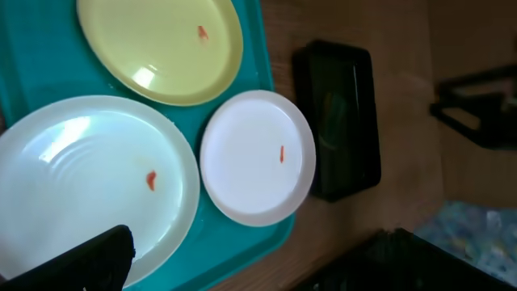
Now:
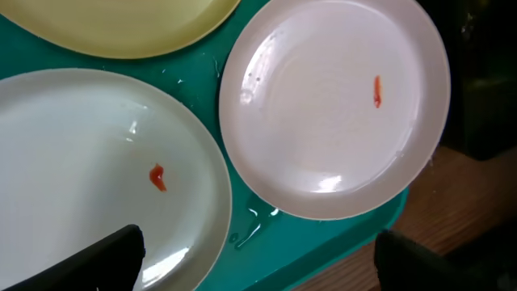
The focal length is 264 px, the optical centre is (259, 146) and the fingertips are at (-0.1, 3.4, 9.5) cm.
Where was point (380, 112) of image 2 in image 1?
[280, 166]
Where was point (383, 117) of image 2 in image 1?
[283, 169]
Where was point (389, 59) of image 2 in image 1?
[288, 138]
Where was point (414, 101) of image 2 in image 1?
[298, 163]
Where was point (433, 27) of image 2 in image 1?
[308, 126]
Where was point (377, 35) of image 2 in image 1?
[283, 124]
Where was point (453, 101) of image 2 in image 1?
[317, 167]
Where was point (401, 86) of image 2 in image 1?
[293, 153]
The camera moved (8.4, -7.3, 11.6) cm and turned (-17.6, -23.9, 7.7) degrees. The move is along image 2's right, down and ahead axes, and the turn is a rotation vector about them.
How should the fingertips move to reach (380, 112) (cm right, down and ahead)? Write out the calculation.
Match in image 1: (280, 166)
Lens distortion: small
Corrected for the turn = (280, 166) rotated by (17.6, 23.9, -7.7) degrees = (402, 68)
Shift in y = 68 - 112 = -44 px
Pixels from centre = 68 - 146 = -78 px
Depth = (focal length × move down - pixels from centre × move ahead) / shift = (264 × (-7.3) - (-78) × 11.6) / (-44) = (-1927.2 - (-904.8)) / (-44) = -1022.4 / (-44) = 23.2 cm
Right of the camera = (x - centre x) × depth / focal length = (380 - 259) × 23.2 / 264 = 10.6 cm
Down from the camera = (y - centre y) × depth / focal length = (112 - 146) × 23.2 / 264 = -3.0 cm
From the fingertips = (right, down, depth) - fingertips = (10.6, -3.0, 23.2) - (-0.1, 3.4, 9.5) = (10.7, -6.4, 13.7) cm
Between the fingers? no
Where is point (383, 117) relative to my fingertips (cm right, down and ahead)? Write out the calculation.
Match in image 1: (283, 169)
Lens distortion: small
Corrected for the turn = (283, 169) rotated by (17.6, 23.9, -7.7) degrees = (406, 71)
Shift in y = 71 - 117 = -46 px
Pixels from centre = 71 - 146 = -75 px
Depth = (focal length × move down - pixels from centre × move ahead) / shift = (264 × (-7.3) - (-75) × 11.6) / (-46) = (-1927.2 - (-870)) / (-46) = -1057.2 / (-46) = 23.0 cm
Right of the camera = (x - centre x) × depth / focal length = (383 - 259) × 23.0 / 264 = 10.8 cm
Down from the camera = (y - centre y) × depth / focal length = (117 - 146) × 23.0 / 264 = -2.5 cm
From the fingertips = (right, down, depth) - fingertips = (10.8, -2.5, 23.0) - (-0.1, 3.4, 9.5) = (10.9, -5.9, 13.5) cm
Between the fingers? no
